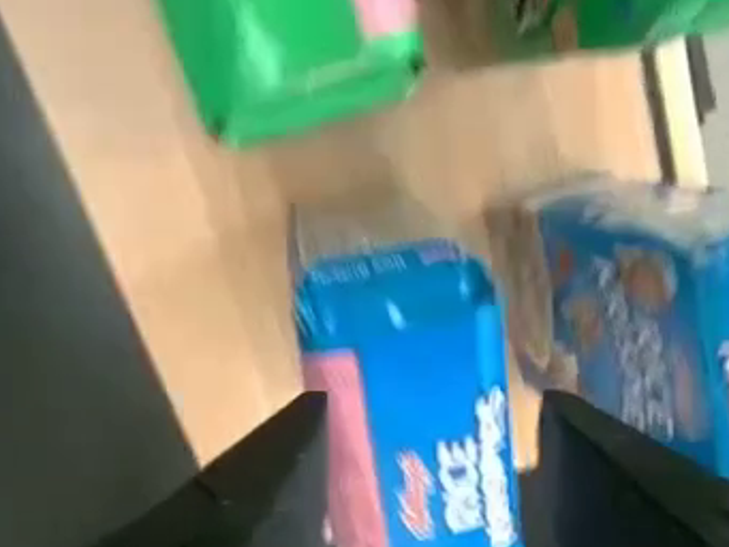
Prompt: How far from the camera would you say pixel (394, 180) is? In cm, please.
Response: 24 centimetres

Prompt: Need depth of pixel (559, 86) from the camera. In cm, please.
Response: 24 centimetres

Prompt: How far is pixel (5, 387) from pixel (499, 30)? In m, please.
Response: 0.23 metres

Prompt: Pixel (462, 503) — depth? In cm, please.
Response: 13 centimetres

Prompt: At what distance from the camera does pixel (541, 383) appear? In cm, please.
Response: 23 centimetres

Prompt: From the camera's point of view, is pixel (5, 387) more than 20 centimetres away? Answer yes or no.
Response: Yes

